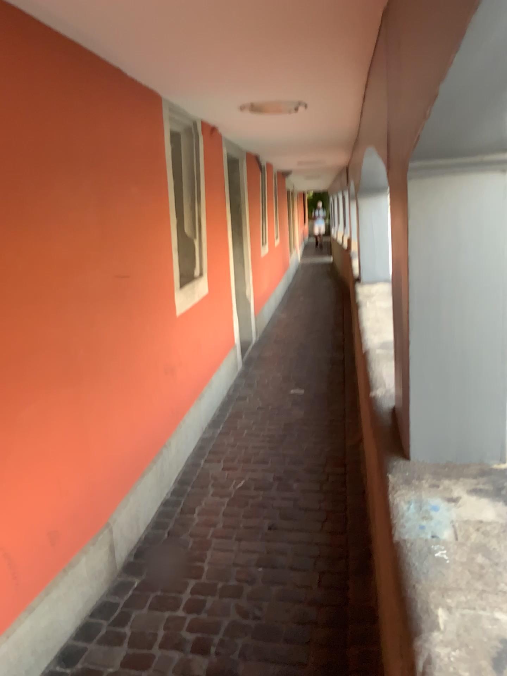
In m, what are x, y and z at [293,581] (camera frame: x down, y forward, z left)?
(0.91, 2.07, -0.14)

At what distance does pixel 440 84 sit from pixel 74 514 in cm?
171

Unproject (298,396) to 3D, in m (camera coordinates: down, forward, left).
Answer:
(0.45, 4.13, -0.32)

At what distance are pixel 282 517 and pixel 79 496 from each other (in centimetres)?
96

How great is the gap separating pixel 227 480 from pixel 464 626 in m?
1.95

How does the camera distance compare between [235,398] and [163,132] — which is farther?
[235,398]

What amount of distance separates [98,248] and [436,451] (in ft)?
4.56

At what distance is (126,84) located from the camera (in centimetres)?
238

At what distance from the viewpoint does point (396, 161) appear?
5.25 ft

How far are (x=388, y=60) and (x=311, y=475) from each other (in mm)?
1982

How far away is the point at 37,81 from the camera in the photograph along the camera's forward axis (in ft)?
5.55

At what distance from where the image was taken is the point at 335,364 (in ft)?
16.0

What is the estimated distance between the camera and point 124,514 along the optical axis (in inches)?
89.6

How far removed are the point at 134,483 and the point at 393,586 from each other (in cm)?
142

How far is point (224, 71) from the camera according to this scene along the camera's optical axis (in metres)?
2.37

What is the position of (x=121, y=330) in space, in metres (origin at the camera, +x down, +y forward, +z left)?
(-0.02, 2.33, 0.56)

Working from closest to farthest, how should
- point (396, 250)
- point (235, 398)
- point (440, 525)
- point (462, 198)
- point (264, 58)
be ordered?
1. point (440, 525)
2. point (462, 198)
3. point (396, 250)
4. point (264, 58)
5. point (235, 398)

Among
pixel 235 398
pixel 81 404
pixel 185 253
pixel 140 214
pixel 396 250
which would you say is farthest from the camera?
pixel 235 398

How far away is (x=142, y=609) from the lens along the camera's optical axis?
1.96 meters

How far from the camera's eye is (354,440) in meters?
3.27

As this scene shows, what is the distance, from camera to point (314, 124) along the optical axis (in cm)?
402

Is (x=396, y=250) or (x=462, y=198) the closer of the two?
(x=462, y=198)
